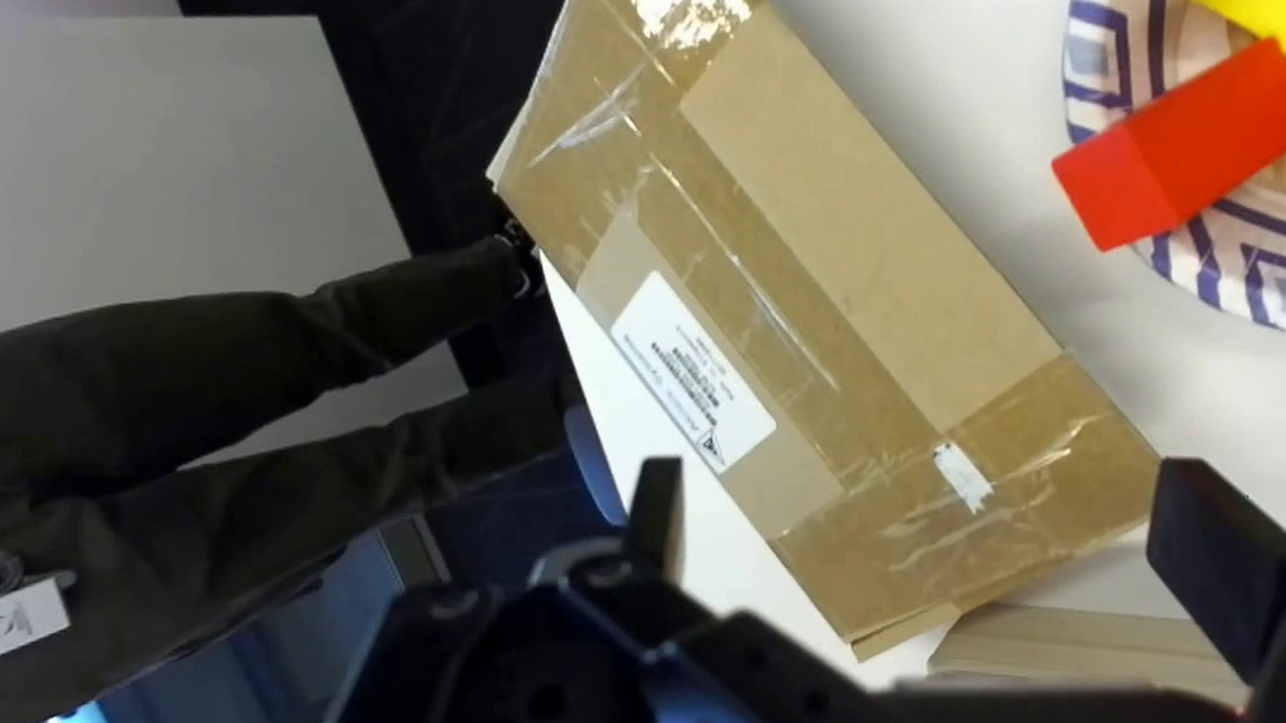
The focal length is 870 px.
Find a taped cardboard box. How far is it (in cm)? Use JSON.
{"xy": [919, 449], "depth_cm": 28.7}
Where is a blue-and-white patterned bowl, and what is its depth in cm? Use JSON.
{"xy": [1272, 256], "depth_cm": 24.2}
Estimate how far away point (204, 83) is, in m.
1.420
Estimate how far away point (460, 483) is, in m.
1.221
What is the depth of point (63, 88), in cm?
127.1
